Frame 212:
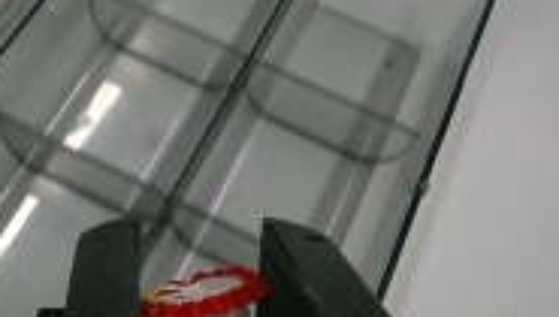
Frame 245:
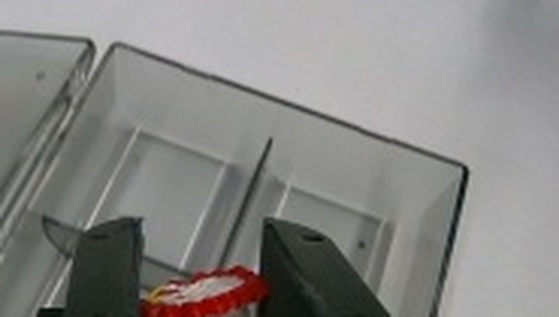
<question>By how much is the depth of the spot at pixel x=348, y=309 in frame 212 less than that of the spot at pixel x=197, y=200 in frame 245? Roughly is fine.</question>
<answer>166 mm</answer>
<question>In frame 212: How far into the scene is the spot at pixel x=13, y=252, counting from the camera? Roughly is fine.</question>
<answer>194 mm</answer>
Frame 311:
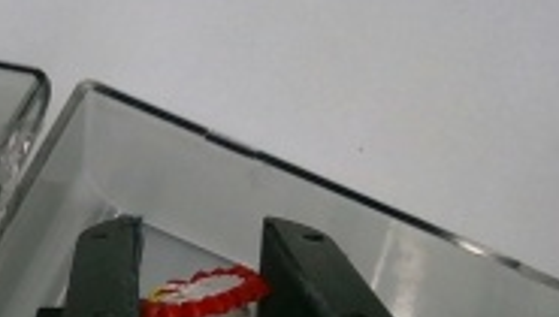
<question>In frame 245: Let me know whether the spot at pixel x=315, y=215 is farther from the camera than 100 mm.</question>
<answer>yes</answer>
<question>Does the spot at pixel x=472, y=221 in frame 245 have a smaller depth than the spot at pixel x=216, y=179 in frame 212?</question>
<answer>no</answer>
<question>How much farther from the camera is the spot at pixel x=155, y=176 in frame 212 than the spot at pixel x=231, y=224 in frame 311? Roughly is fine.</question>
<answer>72 mm</answer>
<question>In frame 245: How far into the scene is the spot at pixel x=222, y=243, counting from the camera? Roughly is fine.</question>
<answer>240 mm</answer>
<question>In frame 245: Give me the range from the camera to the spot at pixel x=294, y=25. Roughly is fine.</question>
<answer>307 mm</answer>
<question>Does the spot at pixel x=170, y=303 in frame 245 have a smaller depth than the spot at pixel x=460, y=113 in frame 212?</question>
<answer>yes</answer>
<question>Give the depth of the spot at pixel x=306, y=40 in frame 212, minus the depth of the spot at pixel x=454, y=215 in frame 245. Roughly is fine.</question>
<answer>53 mm</answer>
